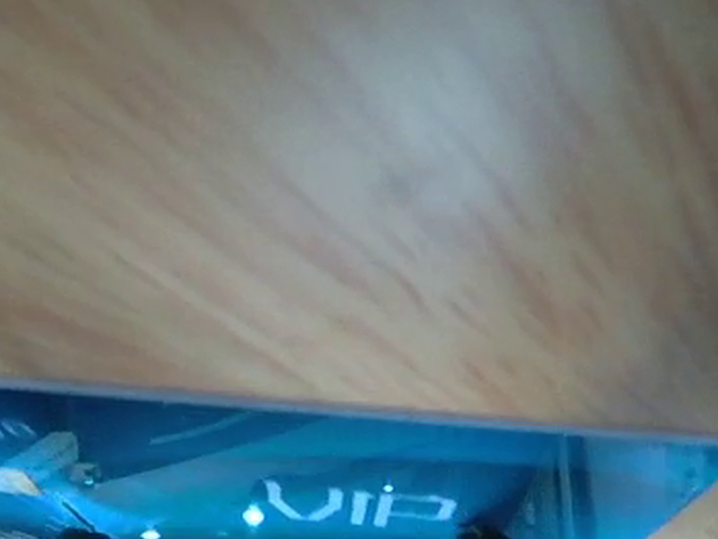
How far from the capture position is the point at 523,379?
64 mm

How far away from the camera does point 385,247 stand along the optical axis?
0.166ft

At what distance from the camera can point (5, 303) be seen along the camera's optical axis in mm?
59

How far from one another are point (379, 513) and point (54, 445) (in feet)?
0.123

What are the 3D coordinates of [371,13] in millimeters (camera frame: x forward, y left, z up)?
(36, 0, 11)

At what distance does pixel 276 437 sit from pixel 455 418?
0.058ft

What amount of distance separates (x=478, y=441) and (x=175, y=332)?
30mm

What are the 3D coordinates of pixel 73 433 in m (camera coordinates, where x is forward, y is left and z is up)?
(0.079, 0.029, -0.017)

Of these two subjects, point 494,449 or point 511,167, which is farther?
point 494,449

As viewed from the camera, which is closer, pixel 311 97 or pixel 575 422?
pixel 311 97

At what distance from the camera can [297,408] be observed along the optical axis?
7.1cm

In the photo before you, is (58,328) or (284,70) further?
(58,328)

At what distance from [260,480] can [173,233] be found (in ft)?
0.147

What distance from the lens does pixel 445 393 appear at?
0.220 feet

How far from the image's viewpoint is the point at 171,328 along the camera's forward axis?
6.0cm

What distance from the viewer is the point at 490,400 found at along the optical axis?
6.7 cm

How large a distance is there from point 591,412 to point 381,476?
24 millimetres

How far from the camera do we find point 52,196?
0.157 feet

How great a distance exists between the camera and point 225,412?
0.237 feet

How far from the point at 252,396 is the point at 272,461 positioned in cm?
1.5

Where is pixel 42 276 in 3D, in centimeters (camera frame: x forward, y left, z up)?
(5.6, 2.3, -0.1)
